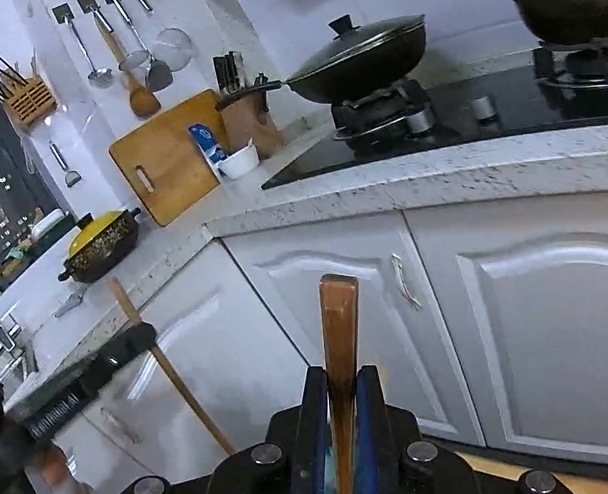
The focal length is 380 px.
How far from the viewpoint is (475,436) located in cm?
74.8

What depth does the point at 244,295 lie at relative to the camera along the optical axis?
86.4 cm

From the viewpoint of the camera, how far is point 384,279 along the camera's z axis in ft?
1.973

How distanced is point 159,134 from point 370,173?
2.449 feet

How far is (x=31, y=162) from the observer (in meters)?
1.016

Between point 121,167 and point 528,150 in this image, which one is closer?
point 528,150

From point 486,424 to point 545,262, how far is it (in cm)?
47.5

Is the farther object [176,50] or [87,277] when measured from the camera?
[176,50]

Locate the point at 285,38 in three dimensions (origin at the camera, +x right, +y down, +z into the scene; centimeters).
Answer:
(-6.8, -65.1, 106.2)

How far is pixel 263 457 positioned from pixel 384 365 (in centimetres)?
75.1

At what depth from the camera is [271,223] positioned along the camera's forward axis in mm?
641

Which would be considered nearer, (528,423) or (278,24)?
(528,423)

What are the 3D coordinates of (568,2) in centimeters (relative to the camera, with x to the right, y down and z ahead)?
(35.2, -35.5, 35.0)

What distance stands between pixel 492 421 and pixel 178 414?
0.671 meters

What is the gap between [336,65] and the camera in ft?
2.057

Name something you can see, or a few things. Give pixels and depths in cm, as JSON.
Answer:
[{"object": "wooden-handled fork", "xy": [341, 399], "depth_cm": 11.8}]

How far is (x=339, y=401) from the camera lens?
118mm

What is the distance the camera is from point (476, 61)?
2.601ft
